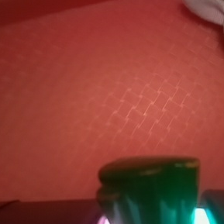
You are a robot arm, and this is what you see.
From the camera, how far is the spot at pixel 29,82? No need to be exact.
It's about 175 mm away.

So how far away from us is the spot at pixel 102,73 in this picture? No need to be exact.
172 mm or so.

Let me know the depth of the spot at pixel 147,92. No need to be exact.
Roughly 168 mm.

